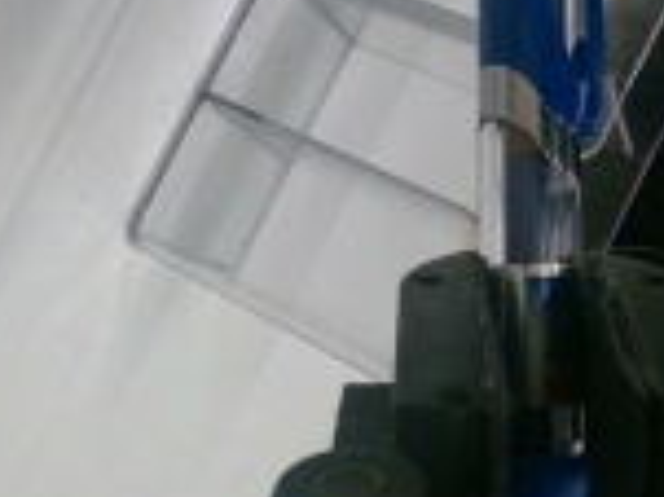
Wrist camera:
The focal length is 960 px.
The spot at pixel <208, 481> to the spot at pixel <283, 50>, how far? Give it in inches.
I get 6.5 in.
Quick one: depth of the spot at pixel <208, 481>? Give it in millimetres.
It's roughly 341 mm from the lens.
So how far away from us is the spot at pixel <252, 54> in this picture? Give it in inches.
It's about 9.9 in away.
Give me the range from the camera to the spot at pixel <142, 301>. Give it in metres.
I'd estimate 0.267 m.
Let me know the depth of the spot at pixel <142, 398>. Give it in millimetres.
It's about 287 mm away.
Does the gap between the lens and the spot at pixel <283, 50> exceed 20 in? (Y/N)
N
